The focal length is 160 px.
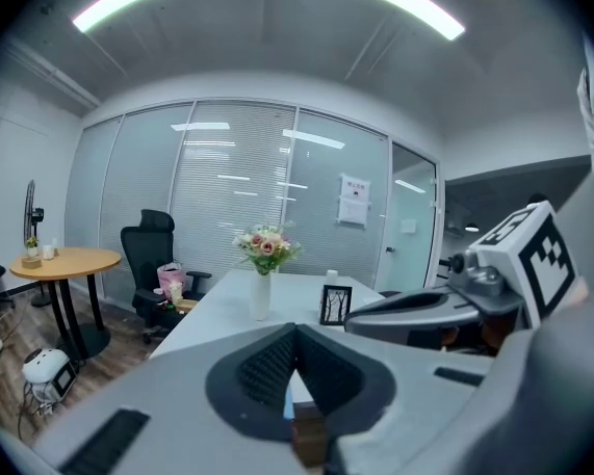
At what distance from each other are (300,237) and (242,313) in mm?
979

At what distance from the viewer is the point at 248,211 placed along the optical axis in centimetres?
136.4

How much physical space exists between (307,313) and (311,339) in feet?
1.937

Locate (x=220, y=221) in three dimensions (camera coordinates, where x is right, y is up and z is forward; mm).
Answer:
(-689, 145, 1326)

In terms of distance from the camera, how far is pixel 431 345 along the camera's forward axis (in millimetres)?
66

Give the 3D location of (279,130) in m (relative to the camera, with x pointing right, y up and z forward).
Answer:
(-0.173, 1.055, 1.381)

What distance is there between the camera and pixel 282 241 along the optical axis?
0.439 meters

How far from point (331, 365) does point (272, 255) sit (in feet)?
1.285

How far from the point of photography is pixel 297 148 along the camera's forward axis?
1.414m

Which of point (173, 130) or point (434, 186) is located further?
point (434, 186)

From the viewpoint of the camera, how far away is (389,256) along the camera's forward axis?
243.6 cm

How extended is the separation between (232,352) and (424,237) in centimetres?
269.9

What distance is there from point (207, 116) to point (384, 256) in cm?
239.9

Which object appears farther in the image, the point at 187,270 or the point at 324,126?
the point at 324,126

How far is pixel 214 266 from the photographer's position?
132.6cm

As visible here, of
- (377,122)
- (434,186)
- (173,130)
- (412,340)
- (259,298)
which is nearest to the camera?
(412,340)

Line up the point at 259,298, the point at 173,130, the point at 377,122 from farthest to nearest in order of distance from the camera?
1. the point at 377,122
2. the point at 173,130
3. the point at 259,298

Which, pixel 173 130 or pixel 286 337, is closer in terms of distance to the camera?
pixel 286 337

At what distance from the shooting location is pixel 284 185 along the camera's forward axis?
140.9 centimetres

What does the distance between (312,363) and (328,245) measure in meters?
1.453

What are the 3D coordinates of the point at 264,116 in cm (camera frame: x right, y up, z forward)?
(-32.1, 121.4, 135.2)

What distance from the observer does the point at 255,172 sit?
1.361m

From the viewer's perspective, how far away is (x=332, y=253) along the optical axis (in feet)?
4.962
